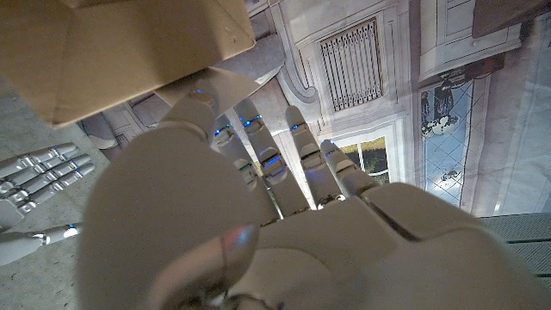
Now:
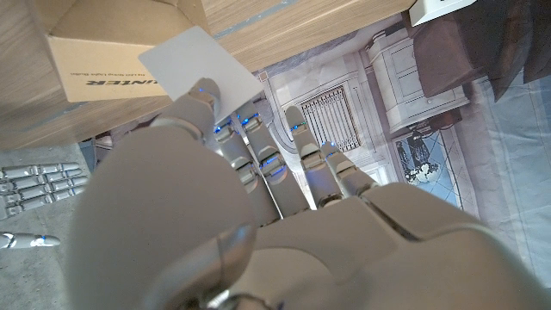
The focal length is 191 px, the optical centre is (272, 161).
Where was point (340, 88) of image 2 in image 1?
[372, 21]
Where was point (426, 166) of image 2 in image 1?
[445, 119]
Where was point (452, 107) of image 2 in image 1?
[498, 51]
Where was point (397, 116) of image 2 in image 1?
[431, 61]
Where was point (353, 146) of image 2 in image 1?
[374, 97]
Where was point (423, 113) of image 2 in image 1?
[462, 58]
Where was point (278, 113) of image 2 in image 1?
[291, 53]
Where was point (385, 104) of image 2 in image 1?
[422, 45]
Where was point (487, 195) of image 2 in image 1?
[494, 147]
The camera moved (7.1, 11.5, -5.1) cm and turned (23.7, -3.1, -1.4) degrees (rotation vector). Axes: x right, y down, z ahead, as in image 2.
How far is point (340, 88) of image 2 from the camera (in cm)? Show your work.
Match in image 1: (372, 21)
Lens distortion: small, but non-square pixels can throw off triangulation
Depth by eye ~ 60.8 cm
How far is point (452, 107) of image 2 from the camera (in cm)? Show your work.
Match in image 1: (498, 51)
Lens distortion: small, but non-square pixels can throw off triangulation
Depth by eye ~ 55.4 cm
